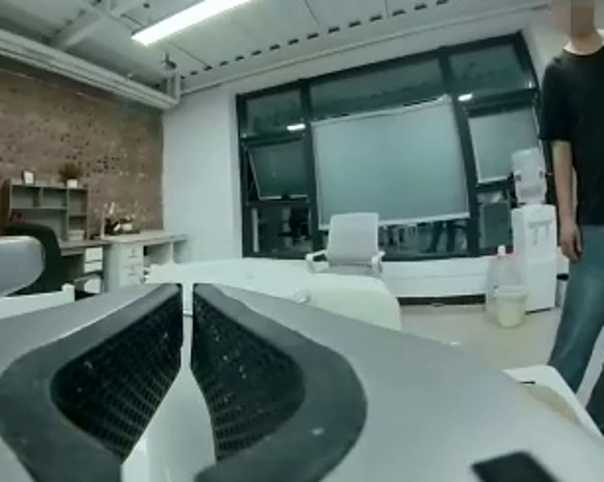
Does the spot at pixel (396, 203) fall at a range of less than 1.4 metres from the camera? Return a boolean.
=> false
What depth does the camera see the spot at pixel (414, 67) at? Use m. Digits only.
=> 3.1
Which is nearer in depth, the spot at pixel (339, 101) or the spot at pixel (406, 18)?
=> spot at pixel (406, 18)
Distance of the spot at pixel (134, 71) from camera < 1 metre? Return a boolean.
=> false
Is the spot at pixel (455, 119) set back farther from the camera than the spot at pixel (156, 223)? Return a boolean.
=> false
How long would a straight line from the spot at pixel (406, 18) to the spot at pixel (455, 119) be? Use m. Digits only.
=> 1.2
